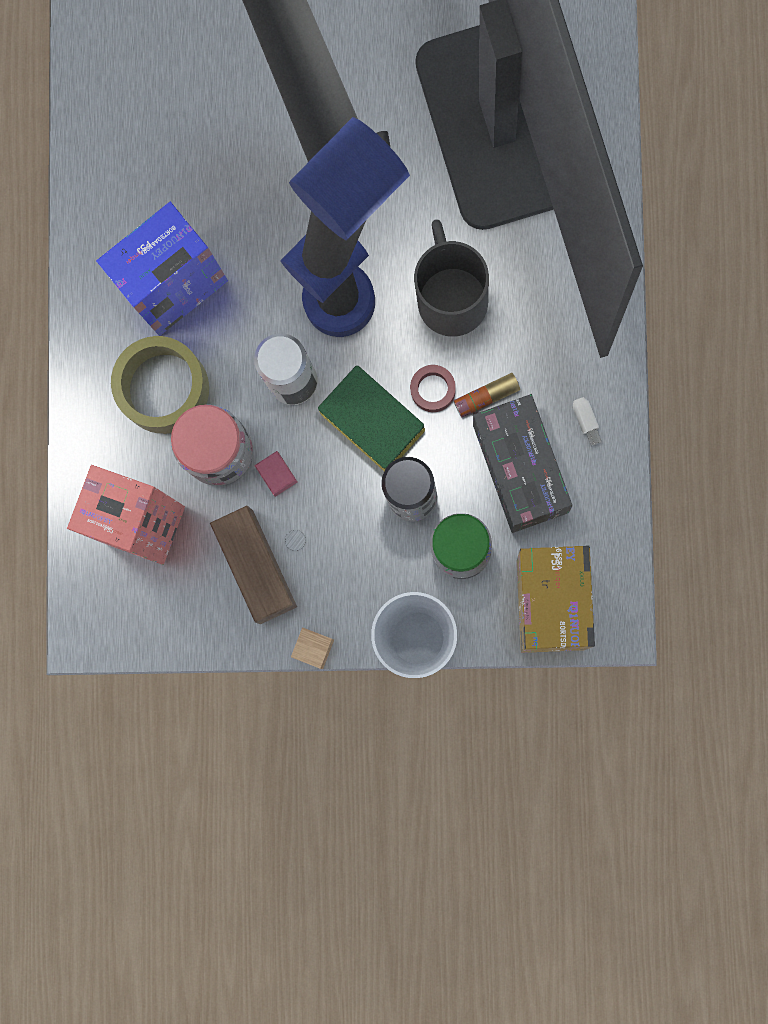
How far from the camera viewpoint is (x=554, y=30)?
1.426 meters

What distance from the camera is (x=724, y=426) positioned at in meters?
2.576

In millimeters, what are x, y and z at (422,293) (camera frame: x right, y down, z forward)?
(42, -236, 1912)

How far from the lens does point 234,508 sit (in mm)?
1903

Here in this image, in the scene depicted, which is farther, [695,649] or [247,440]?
[695,649]

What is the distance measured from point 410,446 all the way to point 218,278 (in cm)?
27.4

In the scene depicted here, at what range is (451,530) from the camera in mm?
1792

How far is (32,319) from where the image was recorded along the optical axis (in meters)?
2.646

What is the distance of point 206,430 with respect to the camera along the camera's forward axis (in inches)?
71.42

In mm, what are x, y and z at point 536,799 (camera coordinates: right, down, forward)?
(219, 412, 2536)

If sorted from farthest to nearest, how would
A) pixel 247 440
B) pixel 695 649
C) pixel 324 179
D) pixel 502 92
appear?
pixel 695 649, pixel 247 440, pixel 502 92, pixel 324 179

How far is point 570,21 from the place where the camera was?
6.358ft

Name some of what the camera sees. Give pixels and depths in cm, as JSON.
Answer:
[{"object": "jar", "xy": [461, 545], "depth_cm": 179.0}, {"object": "box", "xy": [521, 463], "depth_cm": 181.2}]

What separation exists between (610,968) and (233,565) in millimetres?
1009

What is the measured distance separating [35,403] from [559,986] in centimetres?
114.1

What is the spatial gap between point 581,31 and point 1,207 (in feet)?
3.542

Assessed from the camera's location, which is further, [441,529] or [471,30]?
[471,30]

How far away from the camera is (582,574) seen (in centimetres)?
171.1
